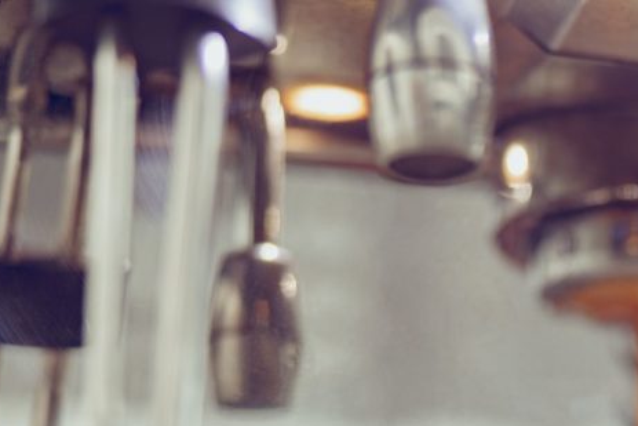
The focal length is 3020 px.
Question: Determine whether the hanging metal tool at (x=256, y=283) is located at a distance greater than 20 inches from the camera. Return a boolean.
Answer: true

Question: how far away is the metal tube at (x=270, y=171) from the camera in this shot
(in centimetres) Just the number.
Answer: 91.4

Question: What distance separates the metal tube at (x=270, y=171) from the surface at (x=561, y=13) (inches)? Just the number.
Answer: 4.0

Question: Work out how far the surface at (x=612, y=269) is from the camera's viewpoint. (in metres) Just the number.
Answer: 0.958

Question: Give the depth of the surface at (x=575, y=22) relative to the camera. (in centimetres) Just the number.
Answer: 90.0

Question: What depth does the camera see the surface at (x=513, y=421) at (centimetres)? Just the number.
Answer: 97.6

